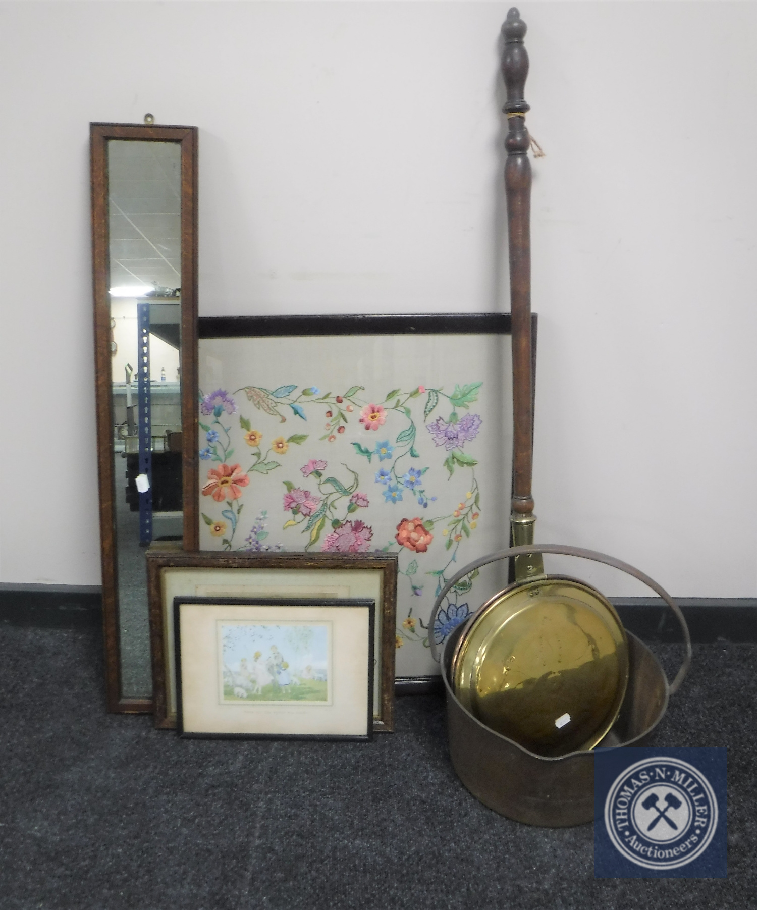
**Question:** If you measured straight from the turned wooden handle seen at 517,258 to the mirror glass seen at 144,376 with a ruler, what would you get?
**Answer:** 0.63 metres

**Question:** Can I get the width of the mirror glass?
**Answer:** 0.11 metres

**Question:** Measure the width of the swing handle on jam pan seen at 581,556 from the image.
**Answer:** 0.33 metres

**Question:** Tell me the distance from the camera to the turned wooden handle seen at 517,258.
**Answer:** 1.21 metres

**Question:** Give me the longest visible dimension of the mirror glass.
**Answer:** 0.90 metres

**Question:** What's your best estimate of how long the turned wooden handle seen at 517,258 is?
**Answer:** 0.81 metres

